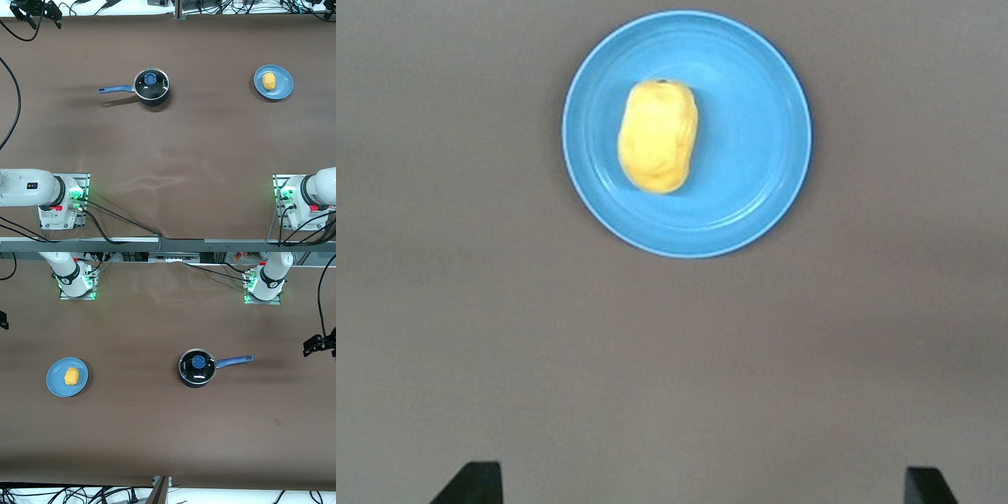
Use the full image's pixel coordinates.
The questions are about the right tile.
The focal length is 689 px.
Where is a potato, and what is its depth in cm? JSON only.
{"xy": [659, 137], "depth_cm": 51.8}
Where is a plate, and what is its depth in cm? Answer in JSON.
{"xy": [755, 141], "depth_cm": 56.7}
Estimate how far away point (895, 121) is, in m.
0.568
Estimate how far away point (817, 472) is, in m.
0.658
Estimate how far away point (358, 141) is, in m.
0.568
